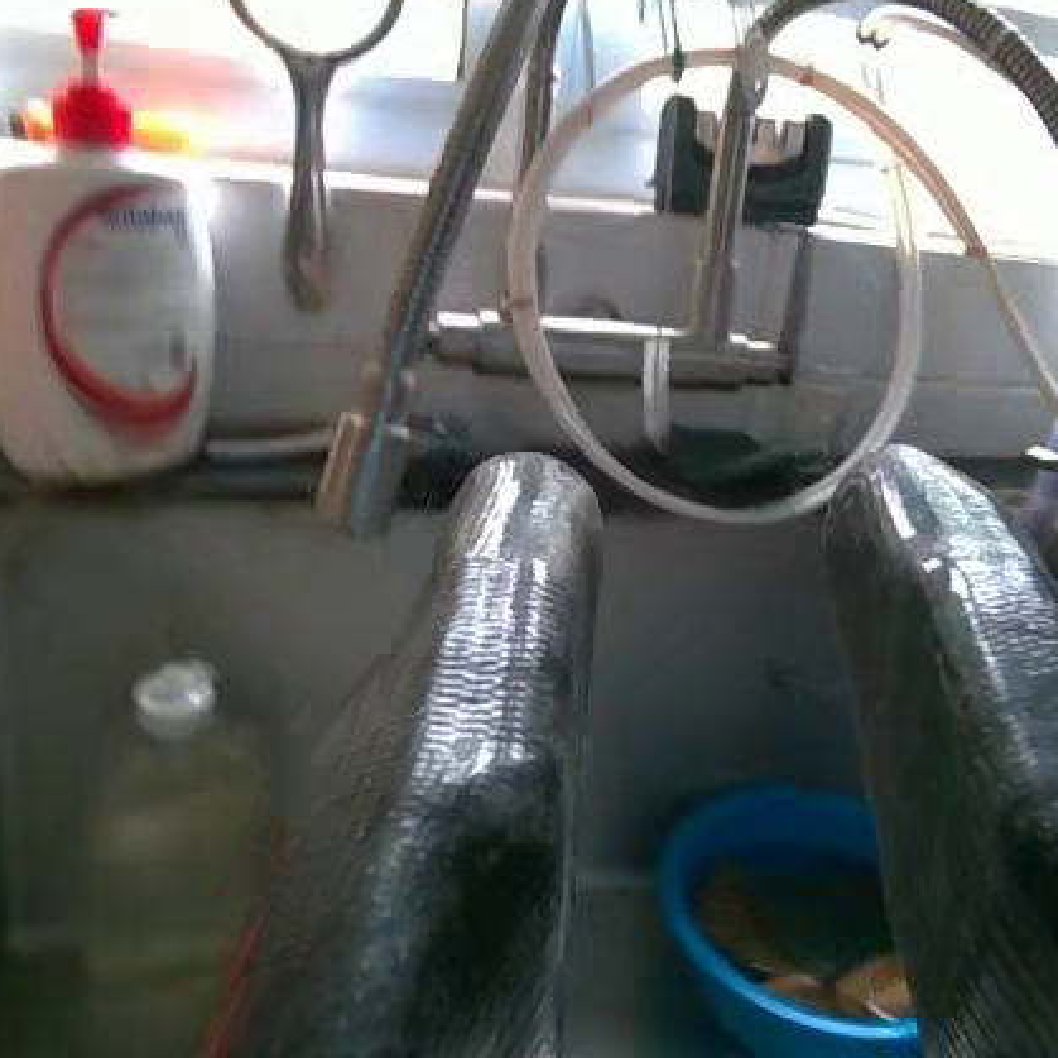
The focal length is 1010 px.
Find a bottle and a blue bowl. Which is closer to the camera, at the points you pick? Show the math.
Bottle: at (92, 256), depth ≈ 39.3 cm
Blue bowl: at (748, 824), depth ≈ 53.7 cm
Depths: 39.3 < 53.7
Answer: bottle
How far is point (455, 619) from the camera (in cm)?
7.1
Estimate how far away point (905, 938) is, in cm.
7.6
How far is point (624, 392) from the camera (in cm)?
48.0
